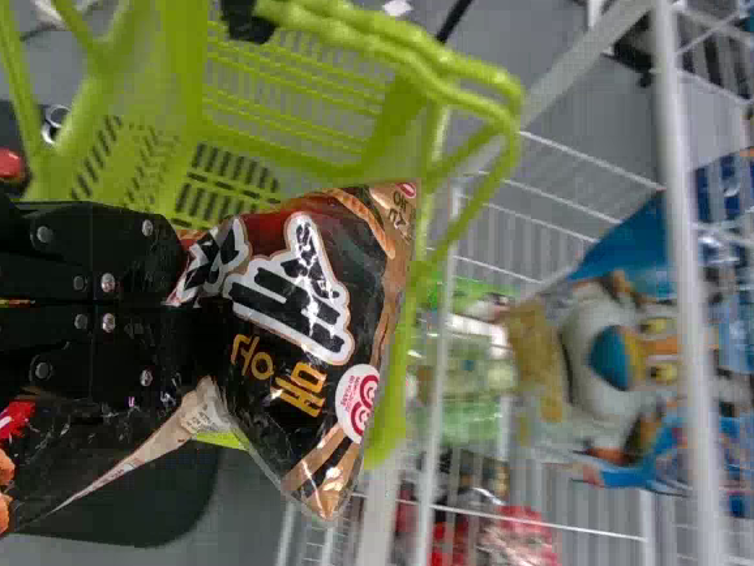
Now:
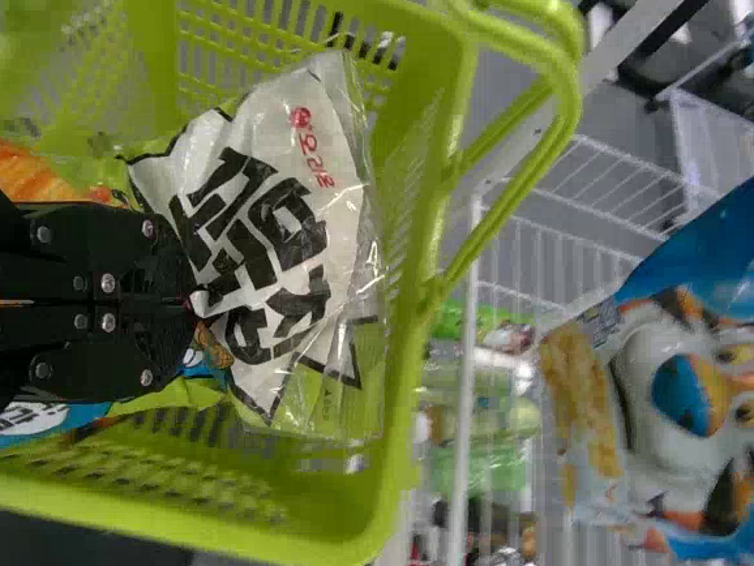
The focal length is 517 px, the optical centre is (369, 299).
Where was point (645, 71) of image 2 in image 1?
[640, 46]
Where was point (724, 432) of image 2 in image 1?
[638, 386]
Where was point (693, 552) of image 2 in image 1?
[615, 482]
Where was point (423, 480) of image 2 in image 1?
[412, 431]
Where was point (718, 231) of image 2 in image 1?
[647, 225]
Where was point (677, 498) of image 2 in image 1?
[604, 439]
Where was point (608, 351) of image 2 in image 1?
[558, 322]
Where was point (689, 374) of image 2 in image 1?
[615, 341]
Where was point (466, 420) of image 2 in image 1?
[440, 377]
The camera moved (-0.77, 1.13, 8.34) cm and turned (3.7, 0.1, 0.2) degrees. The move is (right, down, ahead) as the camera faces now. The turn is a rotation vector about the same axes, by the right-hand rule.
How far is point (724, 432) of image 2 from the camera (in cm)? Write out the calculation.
Same point in image 1: (638, 386)
Lens distortion: small
Corrected for the turn = (638, 386) rotated by (-3.7, -0.1, -0.2) degrees = (641, 420)
Disparity in x = 641 - 724 = -83 px
Pixels from centre = 641 - 369 = 272 px
Depth = (focal length * move right - pixels from centre * move ahead) / disparity = (517 * (-0.77) - 272 * 8.34) / (-83) = (-398.09 - 2268.48) / (-83) = -2666.57 / (-83) = 32.1 cm
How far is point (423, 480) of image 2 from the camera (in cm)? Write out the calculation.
Same point in image 1: (412, 431)
Lens distortion: small
Corrected for the turn = (412, 431) rotated by (-3.7, -0.1, -0.2) degrees = (412, 467)
Disparity in y = 467 - 480 = -13 px
Pixels from centre = 467 - 299 = 168 px
Depth = (focal length * move down - pixels from centre * move ahead) / disparity = (517 * 1.13 - 168 * 8.34) / (-13) = (584.21 - 1401.12) / (-13) = -816.91 / (-13) = 62.8 cm
